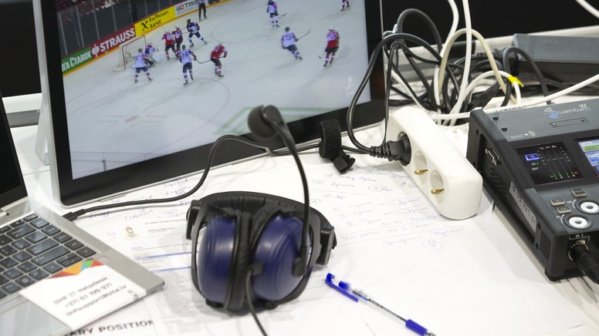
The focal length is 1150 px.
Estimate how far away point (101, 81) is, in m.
1.23
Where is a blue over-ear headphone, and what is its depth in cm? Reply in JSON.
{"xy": [256, 236], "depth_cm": 109.3}
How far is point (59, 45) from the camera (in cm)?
118.8
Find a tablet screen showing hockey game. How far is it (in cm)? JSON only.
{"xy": [208, 48], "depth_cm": 127.7}
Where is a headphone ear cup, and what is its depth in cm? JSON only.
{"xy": [275, 253], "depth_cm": 108.8}
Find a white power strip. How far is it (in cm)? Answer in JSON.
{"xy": [437, 164], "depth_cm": 124.3}
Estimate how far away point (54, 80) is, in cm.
119.7
